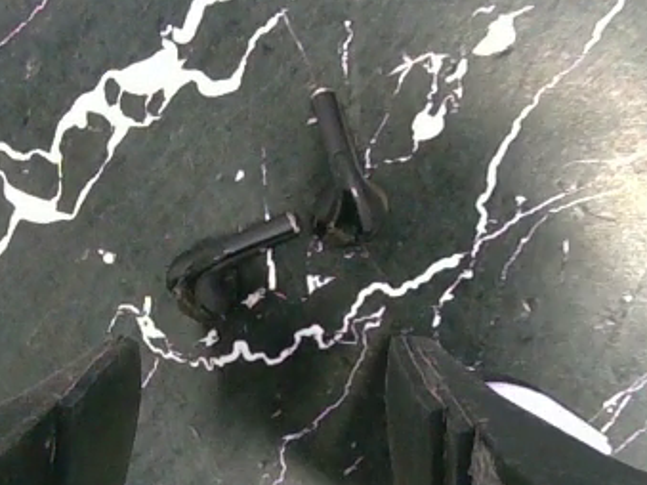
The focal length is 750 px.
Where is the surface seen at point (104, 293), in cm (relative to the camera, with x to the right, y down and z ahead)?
(-5.4, 1.2, 18.2)

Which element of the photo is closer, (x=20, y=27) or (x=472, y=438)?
(x=472, y=438)

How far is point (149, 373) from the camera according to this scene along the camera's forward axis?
0.594 ft

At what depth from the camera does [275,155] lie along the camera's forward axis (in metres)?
0.168

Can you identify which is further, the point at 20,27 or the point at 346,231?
the point at 20,27

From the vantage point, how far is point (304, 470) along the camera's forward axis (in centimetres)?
17.4

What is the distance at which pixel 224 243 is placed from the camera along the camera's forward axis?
0.167m

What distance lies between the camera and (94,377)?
0.113m

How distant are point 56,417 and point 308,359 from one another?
82 mm

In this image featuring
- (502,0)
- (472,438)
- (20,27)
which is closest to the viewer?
(472,438)

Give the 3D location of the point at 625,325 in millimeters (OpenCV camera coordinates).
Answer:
(61, 17, 153)

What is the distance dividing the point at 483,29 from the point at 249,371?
0.298 feet

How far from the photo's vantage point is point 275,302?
0.171 m

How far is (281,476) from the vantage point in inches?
6.90

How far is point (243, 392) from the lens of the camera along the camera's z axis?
0.576 ft

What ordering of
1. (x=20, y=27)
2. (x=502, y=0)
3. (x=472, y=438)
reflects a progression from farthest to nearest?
(x=20, y=27), (x=502, y=0), (x=472, y=438)

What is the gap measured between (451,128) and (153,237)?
0.073m

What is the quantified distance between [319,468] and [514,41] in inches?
4.05

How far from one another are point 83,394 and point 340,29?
0.095 m

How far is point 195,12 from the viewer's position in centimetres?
16.9

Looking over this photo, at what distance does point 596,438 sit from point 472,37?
8.6 centimetres

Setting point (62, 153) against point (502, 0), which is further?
point (62, 153)

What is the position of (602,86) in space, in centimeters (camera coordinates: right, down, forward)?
(5.5, -3.1, 15.0)
